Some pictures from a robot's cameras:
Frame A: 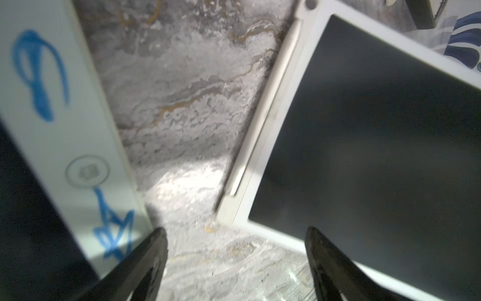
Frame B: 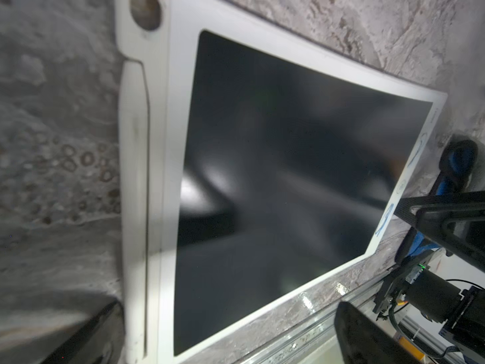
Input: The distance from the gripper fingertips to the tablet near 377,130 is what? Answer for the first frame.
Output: 4.7 in
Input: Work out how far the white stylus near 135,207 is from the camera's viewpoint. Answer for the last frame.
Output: 3.2 in
